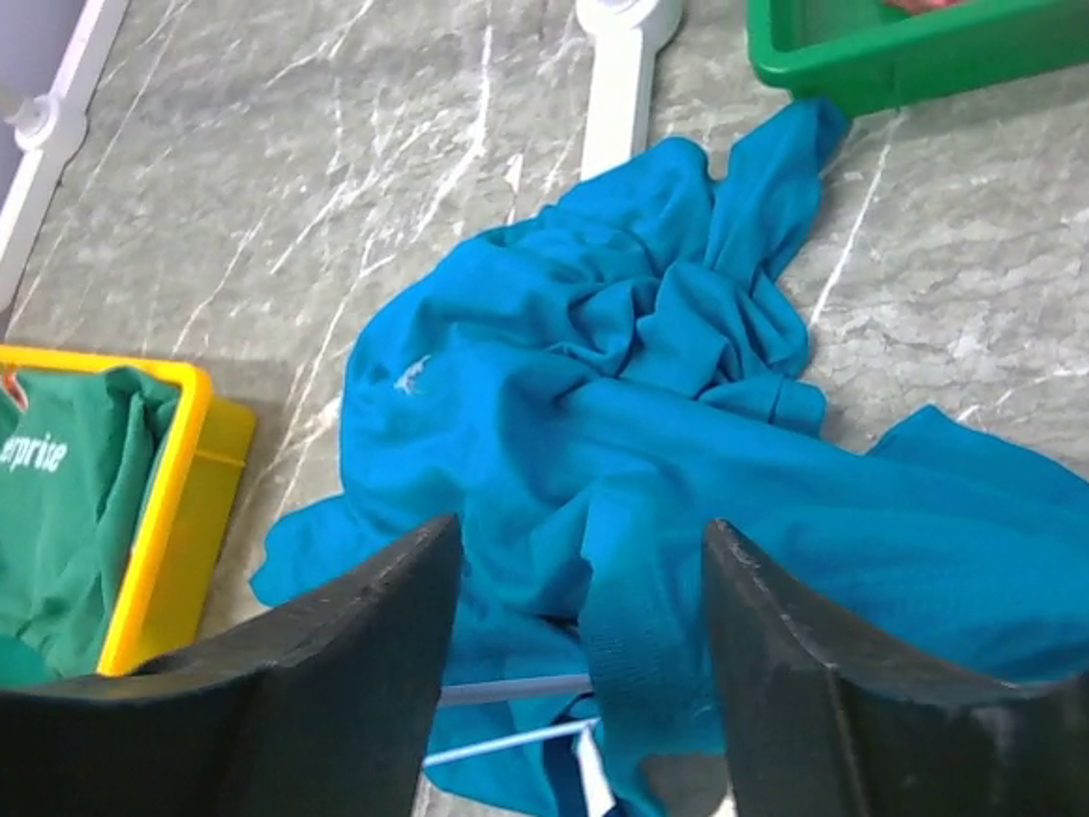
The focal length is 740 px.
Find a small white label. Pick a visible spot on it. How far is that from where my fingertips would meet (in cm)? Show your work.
Where the fingertips would meet: at (576, 537), depth ≈ 14.9 cm
Small white label: at (598, 797), depth ≈ 30.7 cm
Forward = object depth - fingertip depth = 30.7 - 14.9 = 15.8 cm
Right of the fingertips ≈ 0.4 cm
Down from the fingertips ≈ 12.9 cm
Straight-line distance = sqrt(forward^2 + right^2 + down^2) = sqrt(15.8^2 + 0.4^2 + 12.9^2) = 20.4 cm
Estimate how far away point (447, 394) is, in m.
0.353
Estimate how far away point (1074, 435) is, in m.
0.306
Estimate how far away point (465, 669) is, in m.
0.337
